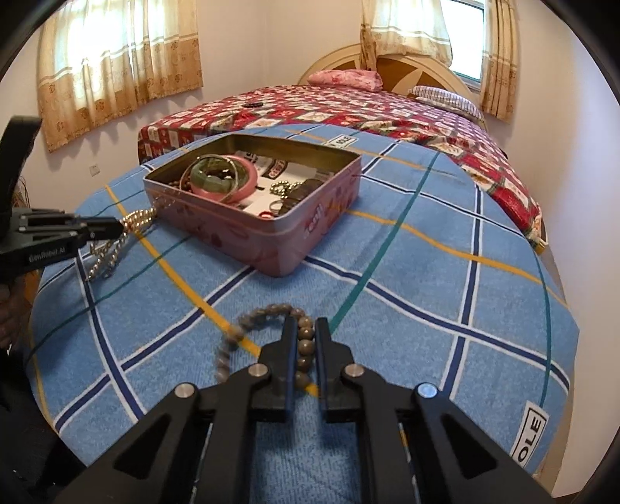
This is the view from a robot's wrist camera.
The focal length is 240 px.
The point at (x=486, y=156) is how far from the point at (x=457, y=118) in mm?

915 mm

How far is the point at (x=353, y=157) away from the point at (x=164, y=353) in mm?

242 mm

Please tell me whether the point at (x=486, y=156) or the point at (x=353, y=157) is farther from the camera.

the point at (x=486, y=156)

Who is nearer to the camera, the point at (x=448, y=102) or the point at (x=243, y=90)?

the point at (x=448, y=102)

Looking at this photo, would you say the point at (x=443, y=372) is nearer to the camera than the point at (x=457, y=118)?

yes

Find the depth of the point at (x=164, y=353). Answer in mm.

122 mm

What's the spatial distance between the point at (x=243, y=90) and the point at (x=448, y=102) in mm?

2076 mm

